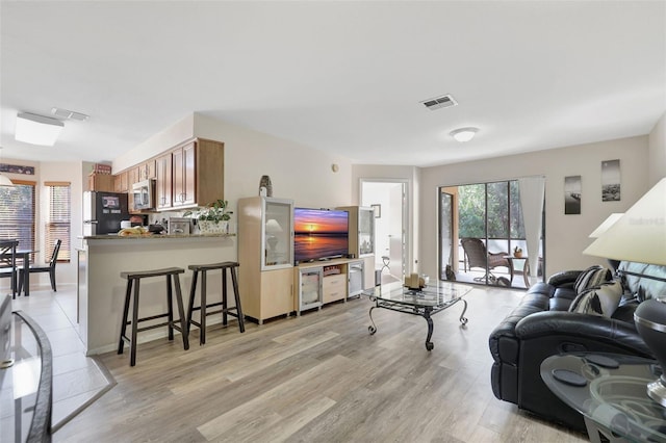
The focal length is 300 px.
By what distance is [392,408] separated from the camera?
205 centimetres

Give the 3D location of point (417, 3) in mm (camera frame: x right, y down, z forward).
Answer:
(509, -1309, 1804)

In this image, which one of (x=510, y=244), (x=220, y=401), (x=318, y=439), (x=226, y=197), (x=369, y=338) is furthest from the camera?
(x=510, y=244)

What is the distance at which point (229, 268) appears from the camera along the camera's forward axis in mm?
3926

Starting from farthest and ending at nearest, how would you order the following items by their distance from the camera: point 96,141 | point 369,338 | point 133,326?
point 96,141 > point 369,338 > point 133,326

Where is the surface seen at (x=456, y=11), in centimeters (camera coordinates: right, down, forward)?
(77, -131, 187)

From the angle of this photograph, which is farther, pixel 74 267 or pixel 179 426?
pixel 74 267

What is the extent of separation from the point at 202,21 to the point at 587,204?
19.3 ft

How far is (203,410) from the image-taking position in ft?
6.63

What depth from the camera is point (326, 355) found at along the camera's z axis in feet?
9.41

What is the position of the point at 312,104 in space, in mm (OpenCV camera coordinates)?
(-224, -1295, 3324)

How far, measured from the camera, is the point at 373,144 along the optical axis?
4.91 m

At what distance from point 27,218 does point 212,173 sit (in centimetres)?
509

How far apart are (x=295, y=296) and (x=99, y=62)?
3.17m

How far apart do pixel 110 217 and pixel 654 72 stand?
283 inches

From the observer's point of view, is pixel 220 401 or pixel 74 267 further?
pixel 74 267

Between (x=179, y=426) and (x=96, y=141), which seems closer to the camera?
(x=179, y=426)

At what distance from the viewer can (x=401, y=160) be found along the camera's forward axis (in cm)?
614

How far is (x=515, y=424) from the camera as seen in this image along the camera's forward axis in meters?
1.89

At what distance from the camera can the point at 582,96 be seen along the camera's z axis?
3088 millimetres

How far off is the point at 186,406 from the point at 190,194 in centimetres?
242

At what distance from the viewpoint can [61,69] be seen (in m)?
2.57

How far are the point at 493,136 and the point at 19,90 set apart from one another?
225 inches
